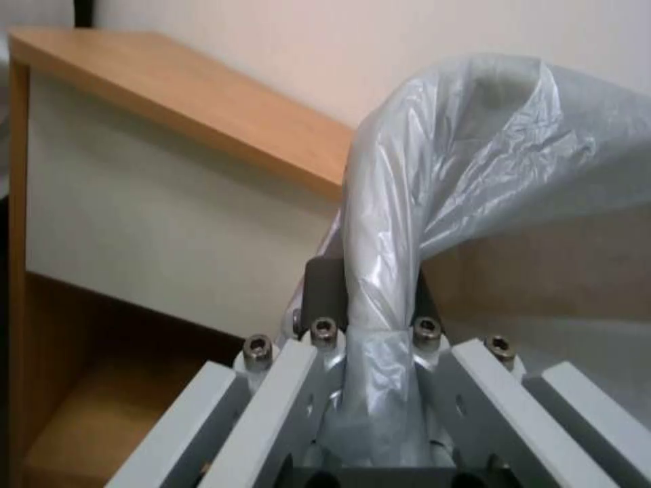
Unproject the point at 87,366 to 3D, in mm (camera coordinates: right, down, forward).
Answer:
(-365, 140, 500)

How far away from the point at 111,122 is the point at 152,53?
0.159 metres

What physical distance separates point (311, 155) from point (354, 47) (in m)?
0.312

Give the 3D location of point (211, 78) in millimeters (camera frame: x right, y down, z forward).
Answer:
(-144, -156, 415)

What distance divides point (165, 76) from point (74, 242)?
142mm

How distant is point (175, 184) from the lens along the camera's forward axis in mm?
282

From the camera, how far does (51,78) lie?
0.246m

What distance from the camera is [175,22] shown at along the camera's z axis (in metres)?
0.517

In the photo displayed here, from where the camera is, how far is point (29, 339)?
337 millimetres

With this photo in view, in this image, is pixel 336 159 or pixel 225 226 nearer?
pixel 225 226

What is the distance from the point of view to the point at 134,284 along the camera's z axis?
31.4cm

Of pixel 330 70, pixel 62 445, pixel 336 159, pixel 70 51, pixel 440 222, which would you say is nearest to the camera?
pixel 440 222

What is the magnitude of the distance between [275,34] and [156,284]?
37.3 cm

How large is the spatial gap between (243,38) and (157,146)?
1.081ft

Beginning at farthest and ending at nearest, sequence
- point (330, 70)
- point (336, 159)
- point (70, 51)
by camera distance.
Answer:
point (330, 70), point (336, 159), point (70, 51)

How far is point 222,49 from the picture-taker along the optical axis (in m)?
0.539

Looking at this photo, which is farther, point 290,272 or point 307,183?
point 290,272

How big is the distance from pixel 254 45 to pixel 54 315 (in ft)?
1.311

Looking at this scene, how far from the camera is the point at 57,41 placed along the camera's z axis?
26.4cm

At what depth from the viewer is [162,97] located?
266 mm

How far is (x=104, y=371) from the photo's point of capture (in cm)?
50.5

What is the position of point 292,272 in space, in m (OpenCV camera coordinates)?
(-0.032, 0.020, 0.321)

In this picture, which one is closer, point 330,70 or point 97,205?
point 97,205
